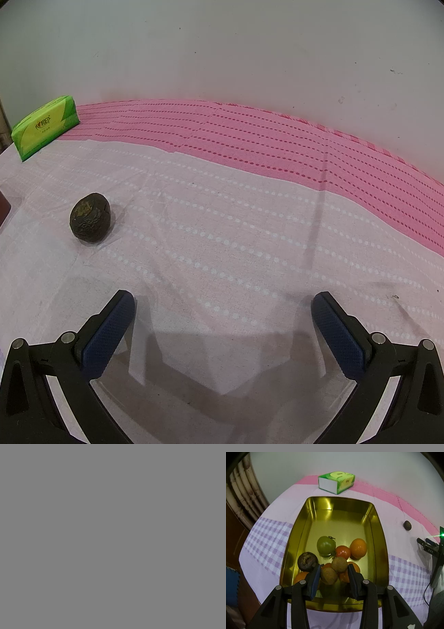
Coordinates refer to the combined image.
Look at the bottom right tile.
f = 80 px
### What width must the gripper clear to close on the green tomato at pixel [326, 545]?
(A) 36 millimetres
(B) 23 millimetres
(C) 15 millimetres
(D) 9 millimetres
A

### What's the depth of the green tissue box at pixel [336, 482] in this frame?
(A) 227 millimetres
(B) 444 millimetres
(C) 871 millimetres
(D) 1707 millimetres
A

